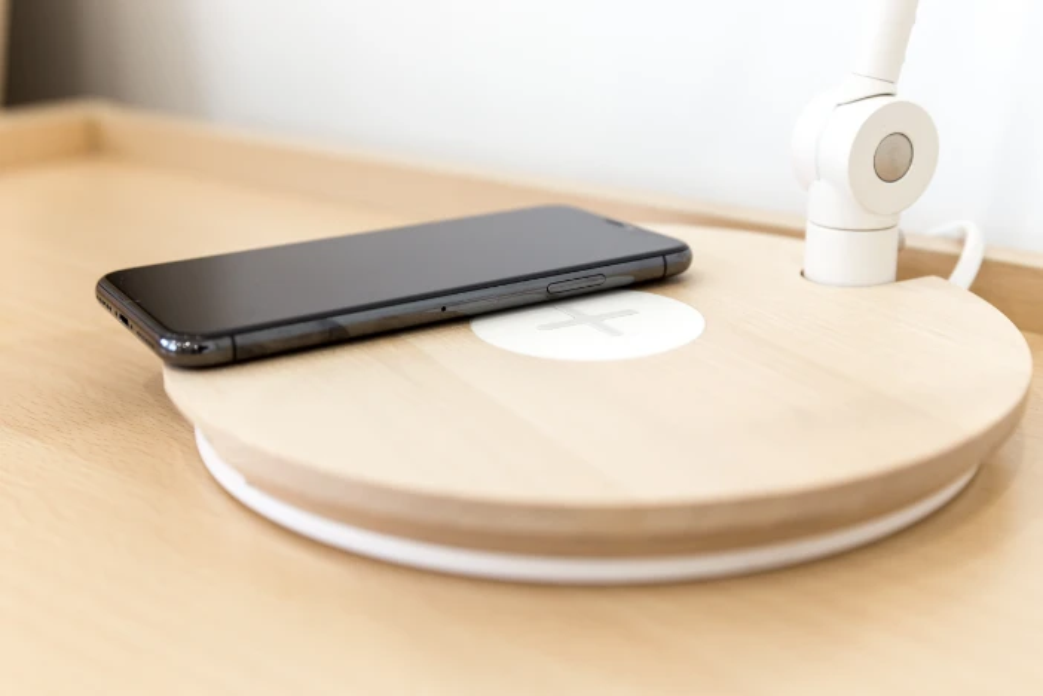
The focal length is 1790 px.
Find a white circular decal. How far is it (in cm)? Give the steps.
Location: (593, 326)
Edges: (474, 332), (703, 323)
Span in the image = √((703 − 474)² + (332 − 323)²) = 229 px
Real span ≈ 5.3 cm
Distance = focal length × real span ÷ span in the image = 1790 × 5.3 ÷ 229 = 41.4 cm
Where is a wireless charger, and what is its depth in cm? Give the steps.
Location: (629, 423)
Edges: (207, 464), (1027, 387)
Span in the image = √((1027 − 207)² + (464 − 387)²) = 824 px
Real span ≈ 16.8 cm
Distance = focal length × real span ÷ span in the image = 1790 × 16.8 ÷ 824 = 36.5 cm
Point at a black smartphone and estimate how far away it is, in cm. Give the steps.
Location: (378, 281)
Edges: (106, 308), (685, 246)
Span in the image = √((685 − 106)² + (308 − 246)²) = 582 px
Real span ≈ 13.8 cm
Distance = focal length × real span ÷ span in the image = 1790 × 13.8 ÷ 582 = 42.4 cm
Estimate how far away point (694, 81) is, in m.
0.555
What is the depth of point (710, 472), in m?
0.345
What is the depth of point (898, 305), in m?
0.428
